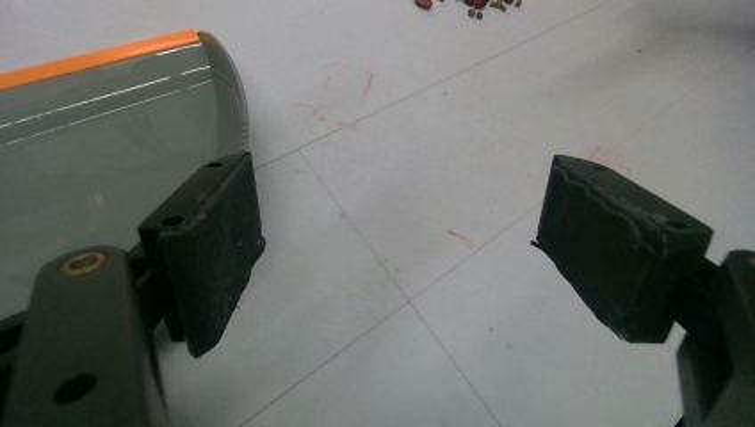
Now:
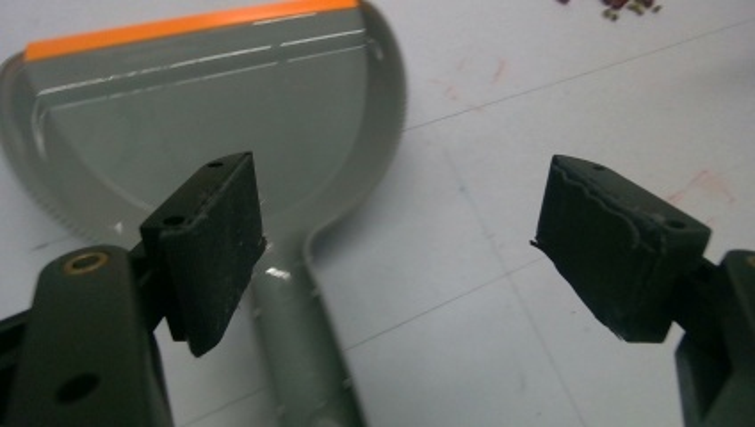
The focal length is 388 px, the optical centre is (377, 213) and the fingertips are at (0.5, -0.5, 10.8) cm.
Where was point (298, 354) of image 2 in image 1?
out of view
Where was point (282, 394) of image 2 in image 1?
out of view
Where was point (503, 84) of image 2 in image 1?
[374, 96]
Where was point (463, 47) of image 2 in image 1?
[326, 65]
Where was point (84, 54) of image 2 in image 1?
out of view
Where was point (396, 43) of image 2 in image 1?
[236, 76]
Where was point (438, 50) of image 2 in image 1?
[298, 73]
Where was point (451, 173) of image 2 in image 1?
[328, 200]
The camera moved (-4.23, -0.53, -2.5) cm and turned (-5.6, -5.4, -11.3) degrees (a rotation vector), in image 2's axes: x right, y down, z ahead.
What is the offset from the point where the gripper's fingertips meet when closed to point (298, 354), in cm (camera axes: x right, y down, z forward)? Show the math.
Match in image 1: out of view, so can't triangulate
Depth by eye ≈ 14.0 cm
Right of the camera = (x - centre x) · depth / focal length = (298 - 377) · 14.0 / 388 = -2.9 cm
Down from the camera = (y - centre y) · depth / focal length = (354 - 213) · 14.0 / 388 = 5.1 cm
From the fingertips = (right, down, depth) - fingertips = (-2.9, 5.1, 14.0) - (0.5, -0.5, 10.8) = (-3.4, 5.6, 3.2) cm
If I closed now, would that point be between the fingertips? no
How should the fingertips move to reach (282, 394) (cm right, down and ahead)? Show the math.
Match in image 1: out of view, so can't triangulate
Depth by eye ≈ 13.6 cm
Right of the camera = (x - centre x) · depth / focal length = (282 - 377) · 13.6 / 388 = -3.3 cm
Down from the camera = (y - centre y) · depth / focal length = (394 - 213) · 13.6 / 388 = 6.3 cm
From the fingertips = (right, down, depth) - fingertips = (-3.3, 6.3, 13.6) - (0.5, -0.5, 10.8) = (-3.8, 6.8, 2.8) cm
If I closed now, would that point be between the fingertips? no
